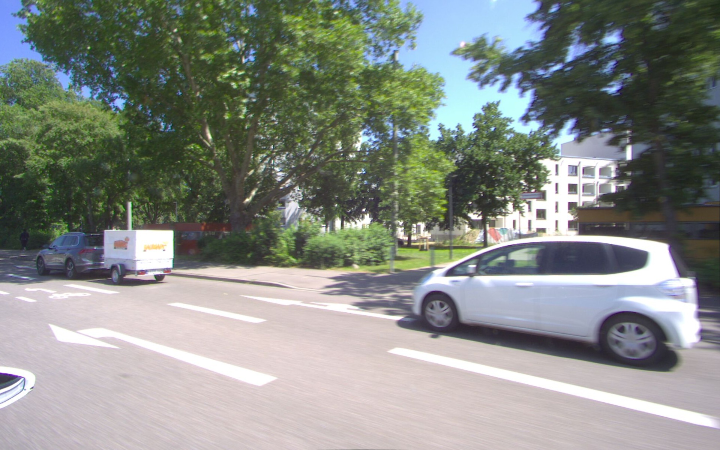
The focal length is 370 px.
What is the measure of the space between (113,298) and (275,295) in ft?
12.5

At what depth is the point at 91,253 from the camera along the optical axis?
12.8m

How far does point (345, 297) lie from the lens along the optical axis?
30.3ft

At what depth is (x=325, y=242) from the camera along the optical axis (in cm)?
1505

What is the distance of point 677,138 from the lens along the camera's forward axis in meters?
10.0

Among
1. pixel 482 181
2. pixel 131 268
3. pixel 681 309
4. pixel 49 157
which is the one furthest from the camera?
pixel 482 181

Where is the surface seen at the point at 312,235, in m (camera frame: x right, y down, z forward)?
(-2.08, 0.16, 15.83)

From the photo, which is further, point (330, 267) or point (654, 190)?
point (330, 267)

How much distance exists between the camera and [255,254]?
53.8 feet

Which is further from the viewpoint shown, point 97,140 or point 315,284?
point 97,140

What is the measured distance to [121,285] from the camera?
11.2 meters

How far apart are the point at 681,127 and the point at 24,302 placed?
16.4 metres

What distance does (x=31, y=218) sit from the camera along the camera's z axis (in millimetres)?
34101

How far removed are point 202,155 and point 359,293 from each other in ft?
49.5

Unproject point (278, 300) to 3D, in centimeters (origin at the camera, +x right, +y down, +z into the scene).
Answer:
(-198, 158, 882)

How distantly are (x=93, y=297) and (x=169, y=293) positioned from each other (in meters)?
1.64

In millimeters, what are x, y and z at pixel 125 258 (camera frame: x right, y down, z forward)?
(-7495, 831, 11711)

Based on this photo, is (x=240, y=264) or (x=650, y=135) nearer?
(x=650, y=135)

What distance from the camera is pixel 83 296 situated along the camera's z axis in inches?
363

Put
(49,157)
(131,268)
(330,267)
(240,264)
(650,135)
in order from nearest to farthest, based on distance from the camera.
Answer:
1. (650,135)
2. (131,268)
3. (330,267)
4. (240,264)
5. (49,157)

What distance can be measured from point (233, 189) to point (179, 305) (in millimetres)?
15166

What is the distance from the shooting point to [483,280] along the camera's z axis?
5.47 metres

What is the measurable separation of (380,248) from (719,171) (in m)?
11.4
